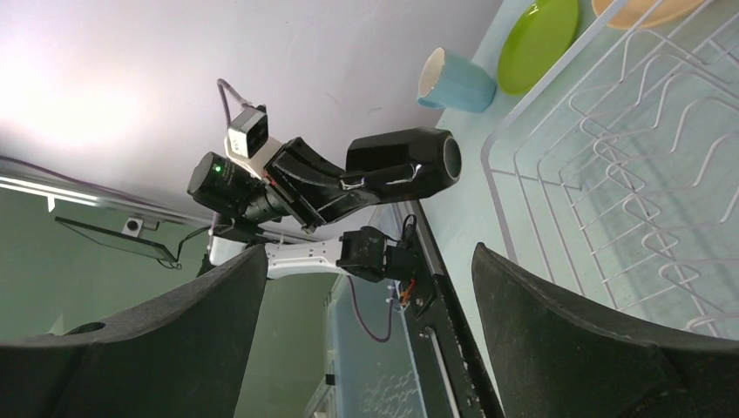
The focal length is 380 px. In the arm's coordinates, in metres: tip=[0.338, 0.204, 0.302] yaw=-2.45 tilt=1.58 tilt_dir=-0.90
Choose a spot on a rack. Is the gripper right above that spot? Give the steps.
Rack: at (612, 148)
Spot straight below the gripper: right of the picture
Offset right in the picture ~ -0.010 m
Offset up in the picture ~ 0.214 m
Picture right, in the arm's axes = (cos(yaw), sin(yaw)) = (cos(-2.45), sin(-2.45)) = (-0.770, -0.638)
Picture up, in the arm's axes = (-sin(yaw), cos(yaw)) = (0.638, -0.770)
Move = offset right * picture right + offset up * picture up = -0.010 * (-0.770, -0.638) + 0.214 * (0.638, -0.770) = (0.144, -0.158) m
Target = tip + move = (0.338, 0.204) + (0.144, -0.158) = (0.482, 0.046) m
Distance to move = sqrt(0.144**2 + (-0.158)**2) = 0.214 m
Lined up (within 0.02 m)? 0.214 >= 0.02, so no
